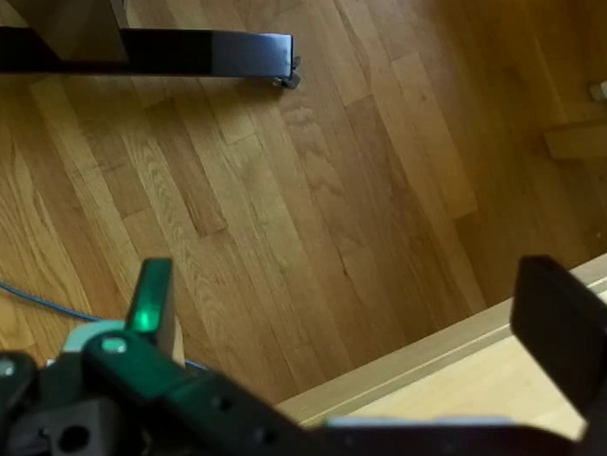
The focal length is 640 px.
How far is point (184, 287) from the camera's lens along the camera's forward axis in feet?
3.868

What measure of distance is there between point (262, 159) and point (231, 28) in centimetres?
25.2

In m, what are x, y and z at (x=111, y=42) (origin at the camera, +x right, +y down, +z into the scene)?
(-0.249, -0.240, 0.794)

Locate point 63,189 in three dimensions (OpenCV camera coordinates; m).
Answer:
(-0.440, -0.070, 1.122)

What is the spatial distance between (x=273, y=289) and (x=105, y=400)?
110.7cm

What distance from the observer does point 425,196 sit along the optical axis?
1.261 metres

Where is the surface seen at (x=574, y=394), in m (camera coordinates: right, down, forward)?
(0.056, 0.035, 0.143)

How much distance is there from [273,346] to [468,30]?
2.344 feet

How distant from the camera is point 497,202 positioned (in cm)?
129.4

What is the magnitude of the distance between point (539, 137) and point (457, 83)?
7.78 inches

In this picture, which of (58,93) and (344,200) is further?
(344,200)

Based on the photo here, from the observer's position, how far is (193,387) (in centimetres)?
9.5

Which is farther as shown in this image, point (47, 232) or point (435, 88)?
point (435, 88)

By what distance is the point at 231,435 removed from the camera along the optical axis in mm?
86

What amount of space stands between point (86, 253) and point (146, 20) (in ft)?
1.456

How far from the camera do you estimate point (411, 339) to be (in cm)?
127.2

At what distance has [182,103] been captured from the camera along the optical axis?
1.150 meters

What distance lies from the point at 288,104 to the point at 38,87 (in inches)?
18.15

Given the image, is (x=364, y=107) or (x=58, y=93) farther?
(x=364, y=107)

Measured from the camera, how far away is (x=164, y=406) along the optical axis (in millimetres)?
91

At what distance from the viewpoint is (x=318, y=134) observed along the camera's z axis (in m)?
1.208
